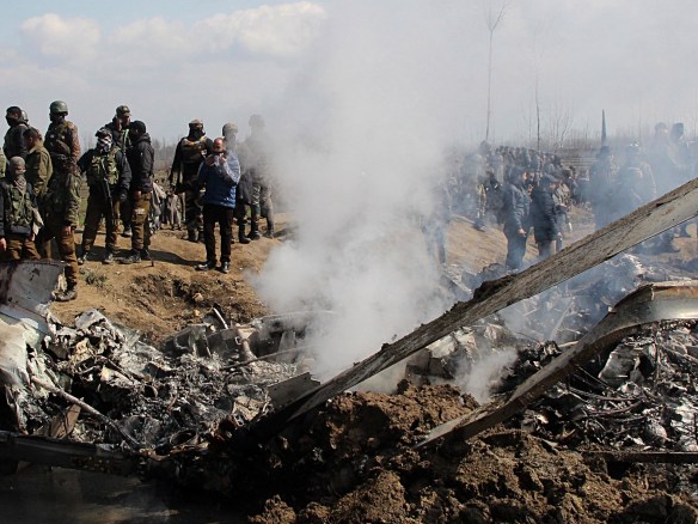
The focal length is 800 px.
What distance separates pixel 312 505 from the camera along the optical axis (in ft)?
16.7

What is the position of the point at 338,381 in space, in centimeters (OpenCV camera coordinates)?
(-7, 77, 526)

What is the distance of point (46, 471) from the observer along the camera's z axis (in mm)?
6452

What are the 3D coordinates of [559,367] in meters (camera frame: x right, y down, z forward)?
(1.18, 0.59, 4.59)

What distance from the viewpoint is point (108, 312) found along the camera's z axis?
392 inches

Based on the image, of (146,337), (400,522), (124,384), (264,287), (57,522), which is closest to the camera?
(400,522)

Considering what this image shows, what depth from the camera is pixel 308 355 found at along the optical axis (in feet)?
26.9

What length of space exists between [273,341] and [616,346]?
3.39 meters

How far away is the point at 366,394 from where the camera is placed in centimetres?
585

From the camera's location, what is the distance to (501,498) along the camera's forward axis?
485 cm

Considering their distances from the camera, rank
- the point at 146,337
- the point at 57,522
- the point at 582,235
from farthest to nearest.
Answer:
the point at 582,235, the point at 146,337, the point at 57,522

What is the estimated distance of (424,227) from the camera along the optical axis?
1458 cm

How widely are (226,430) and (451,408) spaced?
164cm

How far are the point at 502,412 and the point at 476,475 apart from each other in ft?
1.42

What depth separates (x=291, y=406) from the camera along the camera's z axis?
5584mm

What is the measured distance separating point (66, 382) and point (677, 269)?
1063 cm

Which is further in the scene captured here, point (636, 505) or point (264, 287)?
point (264, 287)

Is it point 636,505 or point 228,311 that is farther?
point 228,311

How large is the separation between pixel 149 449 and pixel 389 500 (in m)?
2.05

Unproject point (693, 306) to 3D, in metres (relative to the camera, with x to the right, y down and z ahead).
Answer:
(1.81, 0.23, 4.34)

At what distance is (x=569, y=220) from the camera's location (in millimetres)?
20312

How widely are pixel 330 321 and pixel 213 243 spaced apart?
13.5 feet
